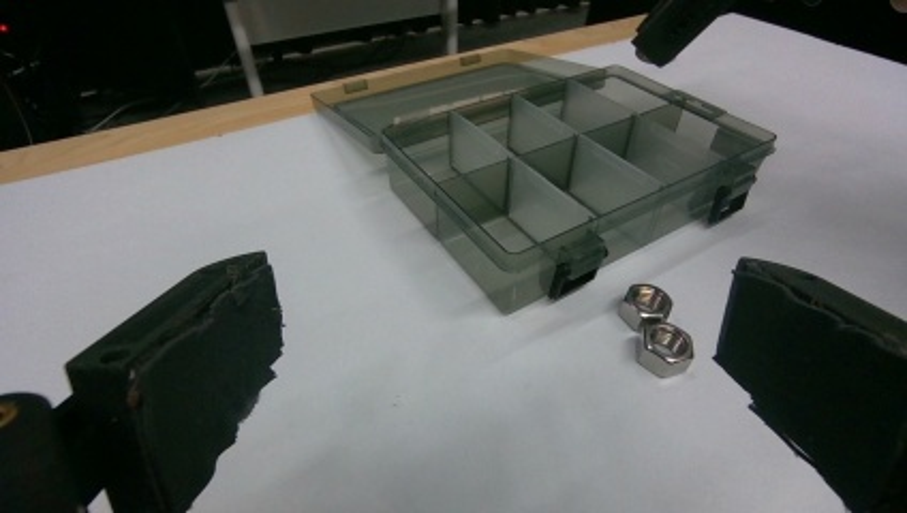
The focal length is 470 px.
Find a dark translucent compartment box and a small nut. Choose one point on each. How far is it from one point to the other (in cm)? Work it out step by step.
Dark translucent compartment box: at (561, 167), depth ~ 27.9 cm
Small nut: at (647, 304), depth ~ 21.5 cm
Gap in the image plane ~ 8.0 cm
Depth gap = 27.9 - 21.5 = 6.4 cm
Distance = sqrt(gap in the image plane**2 + depth gap**2) = sqrt(8.0**2 + 6.4**2) = 10.2 cm
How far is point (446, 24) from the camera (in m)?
1.757
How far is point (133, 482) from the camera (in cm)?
6.0
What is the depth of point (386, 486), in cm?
16.8
